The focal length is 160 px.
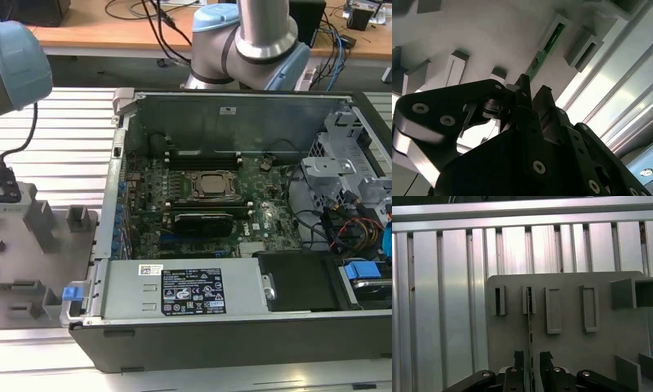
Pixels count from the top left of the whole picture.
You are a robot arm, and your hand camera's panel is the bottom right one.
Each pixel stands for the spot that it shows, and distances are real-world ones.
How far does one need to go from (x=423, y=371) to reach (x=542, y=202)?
275 millimetres

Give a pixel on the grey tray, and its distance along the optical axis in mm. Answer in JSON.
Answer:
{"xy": [575, 350], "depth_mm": 205}

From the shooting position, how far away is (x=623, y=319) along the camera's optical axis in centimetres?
20.8

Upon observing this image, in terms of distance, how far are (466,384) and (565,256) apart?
0.612 feet

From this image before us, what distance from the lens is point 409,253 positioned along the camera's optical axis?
220 mm

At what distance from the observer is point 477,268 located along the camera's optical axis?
216 mm

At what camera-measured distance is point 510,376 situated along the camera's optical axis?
3.99 inches

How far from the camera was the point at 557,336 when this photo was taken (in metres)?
0.205

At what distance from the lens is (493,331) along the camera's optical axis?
20.6 centimetres

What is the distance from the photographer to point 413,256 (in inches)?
8.71

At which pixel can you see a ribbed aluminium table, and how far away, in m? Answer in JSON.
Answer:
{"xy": [445, 298], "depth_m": 0.214}

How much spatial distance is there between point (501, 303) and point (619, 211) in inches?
8.28

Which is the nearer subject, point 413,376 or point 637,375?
point 637,375

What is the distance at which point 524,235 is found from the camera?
21.9 centimetres

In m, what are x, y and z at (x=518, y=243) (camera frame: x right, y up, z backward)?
(-0.004, 0.071, -0.218)

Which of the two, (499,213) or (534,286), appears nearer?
(534,286)

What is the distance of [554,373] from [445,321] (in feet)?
0.540

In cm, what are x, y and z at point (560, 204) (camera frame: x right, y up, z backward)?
(5.2, 12.5, -21.9)

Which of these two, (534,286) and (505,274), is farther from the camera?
(505,274)
